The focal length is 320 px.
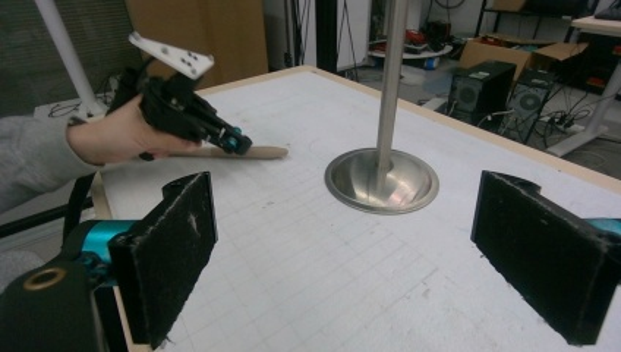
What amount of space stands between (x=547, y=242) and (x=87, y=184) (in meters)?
0.484

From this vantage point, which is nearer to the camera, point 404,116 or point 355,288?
point 355,288

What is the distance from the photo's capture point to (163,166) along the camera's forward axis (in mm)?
470

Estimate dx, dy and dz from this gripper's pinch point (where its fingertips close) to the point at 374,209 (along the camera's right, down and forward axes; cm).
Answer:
(6.5, 3.2, 25.5)

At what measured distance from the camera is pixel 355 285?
11.28 inches

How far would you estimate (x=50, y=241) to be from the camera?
1.246 metres

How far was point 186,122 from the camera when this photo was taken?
375 millimetres

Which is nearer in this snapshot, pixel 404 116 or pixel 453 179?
pixel 453 179

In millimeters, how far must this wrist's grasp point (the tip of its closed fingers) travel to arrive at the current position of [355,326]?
185

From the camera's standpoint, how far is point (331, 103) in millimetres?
640

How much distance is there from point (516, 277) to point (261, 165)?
0.402 meters

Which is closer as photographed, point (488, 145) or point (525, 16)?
point (488, 145)

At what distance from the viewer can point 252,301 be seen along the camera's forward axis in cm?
27.7

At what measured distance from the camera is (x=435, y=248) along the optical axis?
1.044 feet

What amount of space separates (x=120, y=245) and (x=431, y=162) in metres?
0.443

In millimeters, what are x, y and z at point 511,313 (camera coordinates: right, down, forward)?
(165, 112, 258)

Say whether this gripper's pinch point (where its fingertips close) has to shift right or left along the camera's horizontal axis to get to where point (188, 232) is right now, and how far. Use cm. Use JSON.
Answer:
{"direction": "left", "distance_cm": 4.0}

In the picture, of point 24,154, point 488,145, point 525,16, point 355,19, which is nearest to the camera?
point 24,154

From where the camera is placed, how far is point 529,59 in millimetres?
2256

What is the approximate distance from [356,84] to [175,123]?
0.469m

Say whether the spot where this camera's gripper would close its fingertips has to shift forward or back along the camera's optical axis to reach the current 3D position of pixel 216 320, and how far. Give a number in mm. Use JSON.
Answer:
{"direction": "forward", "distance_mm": 151}

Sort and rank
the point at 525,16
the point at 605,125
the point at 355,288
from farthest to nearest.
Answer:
the point at 525,16, the point at 605,125, the point at 355,288

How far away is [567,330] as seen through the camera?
65 millimetres

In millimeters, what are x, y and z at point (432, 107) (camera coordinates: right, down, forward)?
(719, -397, 1867)

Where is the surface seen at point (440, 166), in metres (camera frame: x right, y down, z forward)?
(0.180, -0.012, 0.440)

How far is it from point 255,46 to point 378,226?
6.761 feet

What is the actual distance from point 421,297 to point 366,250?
68mm
